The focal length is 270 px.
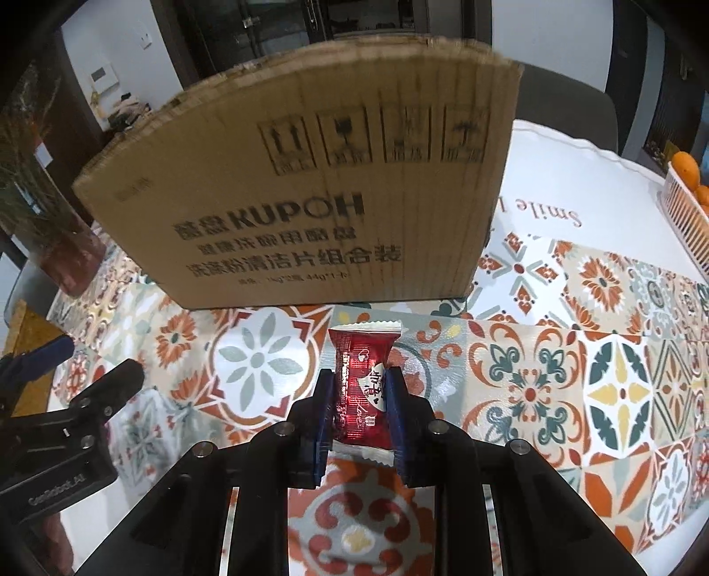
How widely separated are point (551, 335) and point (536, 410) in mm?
56

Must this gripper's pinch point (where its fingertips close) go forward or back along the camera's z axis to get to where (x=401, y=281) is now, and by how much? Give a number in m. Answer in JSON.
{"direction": "forward", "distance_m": 0.035}

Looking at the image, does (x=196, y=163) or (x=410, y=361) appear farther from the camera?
(x=410, y=361)

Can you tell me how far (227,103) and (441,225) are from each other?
0.10 metres

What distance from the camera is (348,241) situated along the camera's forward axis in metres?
0.13

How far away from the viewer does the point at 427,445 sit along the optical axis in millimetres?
69

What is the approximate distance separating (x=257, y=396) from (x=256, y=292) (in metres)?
0.07

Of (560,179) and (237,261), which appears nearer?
(237,261)

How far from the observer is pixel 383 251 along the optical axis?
0.460 feet

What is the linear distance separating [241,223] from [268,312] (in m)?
0.09

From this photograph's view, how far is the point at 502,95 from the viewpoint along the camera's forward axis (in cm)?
6.3

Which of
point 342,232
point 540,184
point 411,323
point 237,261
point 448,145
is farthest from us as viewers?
point 540,184

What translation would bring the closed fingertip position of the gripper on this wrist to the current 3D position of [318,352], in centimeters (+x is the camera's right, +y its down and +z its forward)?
(-2.8, -0.5, 5.0)

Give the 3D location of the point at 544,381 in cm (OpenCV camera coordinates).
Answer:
(12.2, 5.0, 14.4)

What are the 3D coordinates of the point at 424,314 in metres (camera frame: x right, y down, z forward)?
(0.045, 0.006, 0.183)

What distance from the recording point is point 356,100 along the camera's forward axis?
0.07 m

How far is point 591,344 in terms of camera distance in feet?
0.49

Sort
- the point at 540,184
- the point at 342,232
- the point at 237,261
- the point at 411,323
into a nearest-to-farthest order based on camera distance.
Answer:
the point at 342,232
the point at 237,261
the point at 411,323
the point at 540,184

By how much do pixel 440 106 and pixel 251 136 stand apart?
68 millimetres

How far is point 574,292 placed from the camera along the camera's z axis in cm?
17.2

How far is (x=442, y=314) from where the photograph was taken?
0.594 ft

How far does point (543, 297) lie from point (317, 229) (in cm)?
17.1

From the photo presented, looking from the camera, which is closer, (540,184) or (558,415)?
(558,415)

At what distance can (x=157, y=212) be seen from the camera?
0.11 meters

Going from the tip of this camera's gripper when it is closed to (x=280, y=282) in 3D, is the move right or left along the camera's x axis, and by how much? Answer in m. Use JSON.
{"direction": "left", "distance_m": 0.051}

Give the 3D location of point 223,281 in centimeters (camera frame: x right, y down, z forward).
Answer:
(-9.1, -1.6, 16.8)

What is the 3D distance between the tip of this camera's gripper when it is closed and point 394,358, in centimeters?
4.6
